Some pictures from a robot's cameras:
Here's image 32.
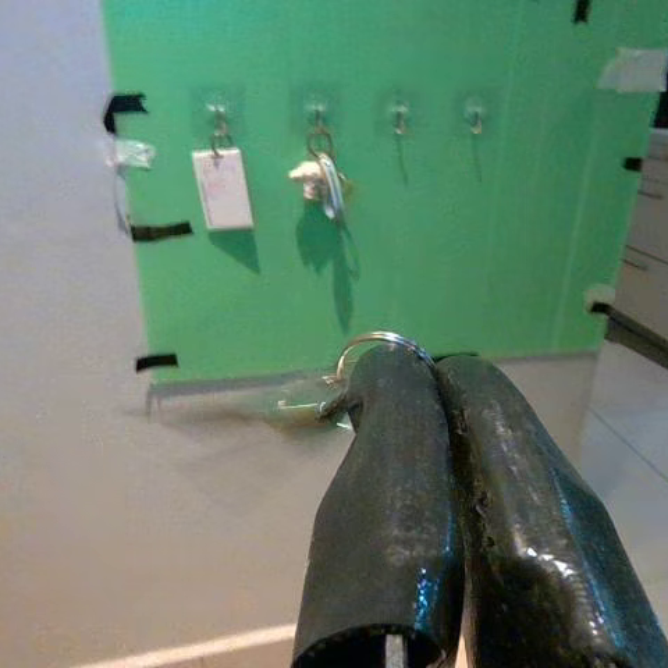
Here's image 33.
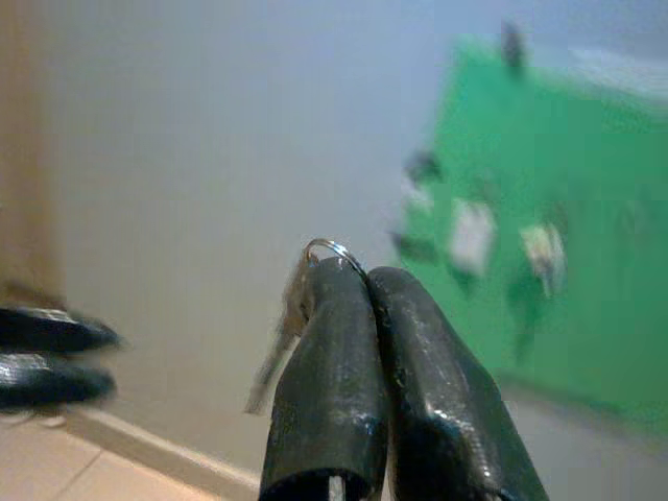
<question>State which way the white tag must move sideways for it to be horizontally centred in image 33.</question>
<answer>left</answer>
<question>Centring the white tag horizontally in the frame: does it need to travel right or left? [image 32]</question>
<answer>right</answer>
